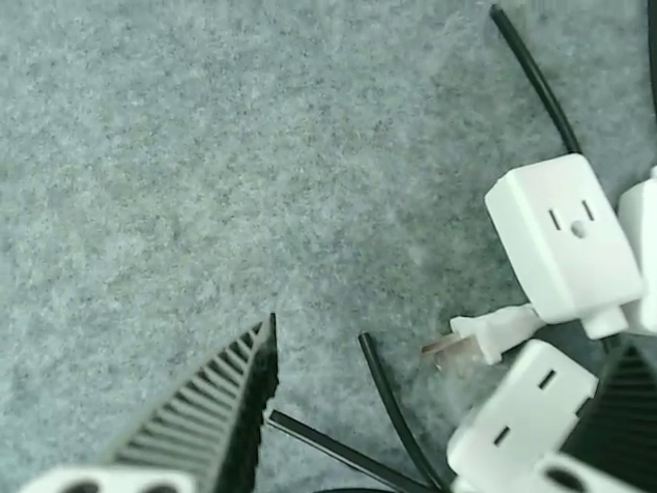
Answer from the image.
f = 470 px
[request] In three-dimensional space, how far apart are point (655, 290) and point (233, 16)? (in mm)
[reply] Looks like 189 millimeters.
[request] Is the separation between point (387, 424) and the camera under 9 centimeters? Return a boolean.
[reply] false
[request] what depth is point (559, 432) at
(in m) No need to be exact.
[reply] Maybe 0.14 meters.
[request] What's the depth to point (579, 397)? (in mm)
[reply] Close to 138 millimeters.
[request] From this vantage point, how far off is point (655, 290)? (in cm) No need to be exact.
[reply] Point (655, 290) sits about 14 centimeters away.
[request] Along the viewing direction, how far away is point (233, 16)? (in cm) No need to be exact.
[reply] About 20 centimeters from the camera.
